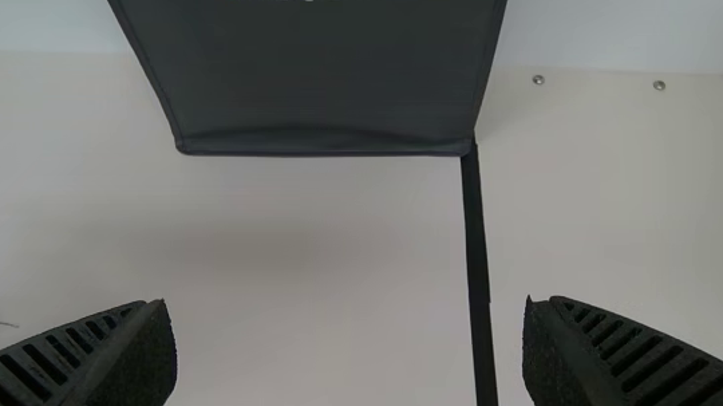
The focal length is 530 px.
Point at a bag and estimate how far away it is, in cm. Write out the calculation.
Position in the image: (268, 55)
Edge pixels: (138, 56), (492, 56)
Size in the image = 492 − 138 = 354 px
Real size ≈ 28.9 cm
Distance = focal length × real size / size in the image = 530 × 28.9 / 354 = 43.3 cm
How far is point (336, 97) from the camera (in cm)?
45.9
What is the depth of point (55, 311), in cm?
45.0
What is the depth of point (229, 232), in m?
0.49
